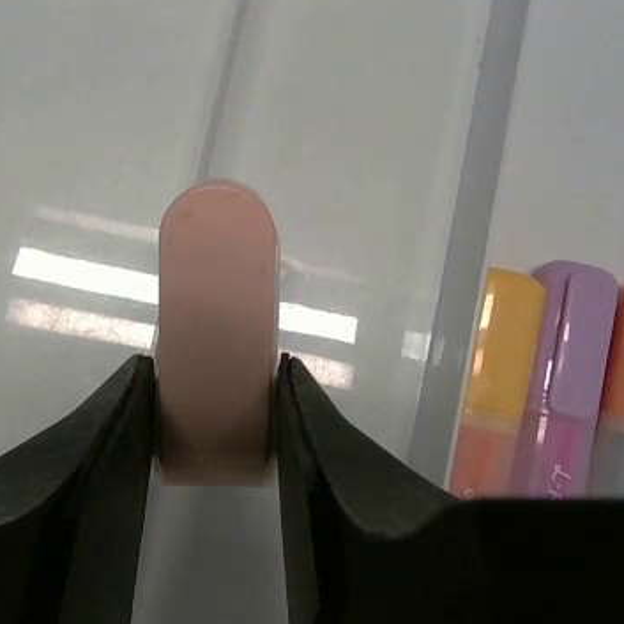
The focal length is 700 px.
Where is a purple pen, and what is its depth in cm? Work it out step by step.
Position in the image: (582, 292)
Opposite edges: (532, 377), (602, 385)
Size in the image = √((602 - 532)² + (385 - 377)²) = 70 px
True size ≈ 2.1 cm
Depth = focal length × true size / size in the image = 700 × 2.1 / 70 = 21.0 cm
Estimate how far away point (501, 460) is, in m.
0.19
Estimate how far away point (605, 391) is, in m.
0.20
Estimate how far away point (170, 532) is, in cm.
19.9
